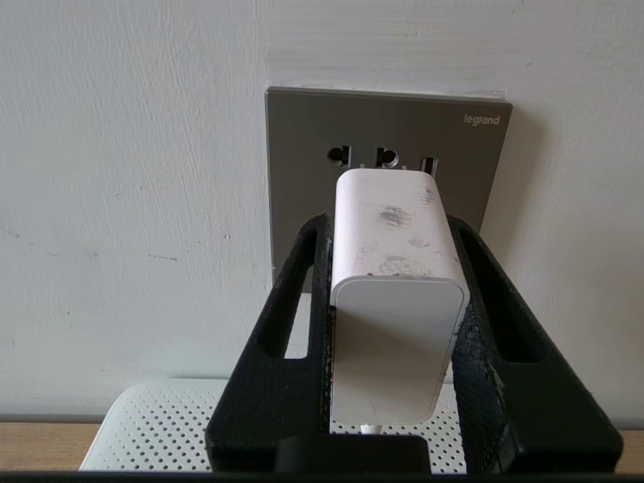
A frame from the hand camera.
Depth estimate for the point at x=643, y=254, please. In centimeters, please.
~18.2 cm.

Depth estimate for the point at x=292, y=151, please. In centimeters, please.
~15.4 cm.

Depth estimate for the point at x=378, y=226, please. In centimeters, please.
~9.0 cm.

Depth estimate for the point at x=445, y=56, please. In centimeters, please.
~14.2 cm.

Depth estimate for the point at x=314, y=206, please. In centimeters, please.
~16.6 cm.

